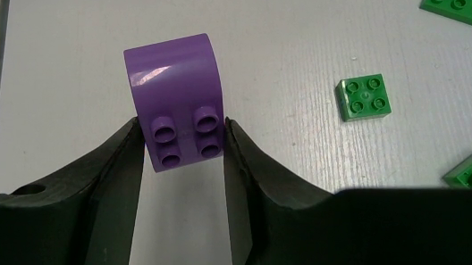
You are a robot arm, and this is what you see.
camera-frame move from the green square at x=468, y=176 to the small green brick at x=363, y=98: 0.064 m to the left, 0.054 m up and 0.025 m forward
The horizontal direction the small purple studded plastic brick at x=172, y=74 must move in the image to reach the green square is right.
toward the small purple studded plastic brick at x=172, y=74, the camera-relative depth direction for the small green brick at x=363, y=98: closer
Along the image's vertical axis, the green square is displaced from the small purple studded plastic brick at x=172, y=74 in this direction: down.
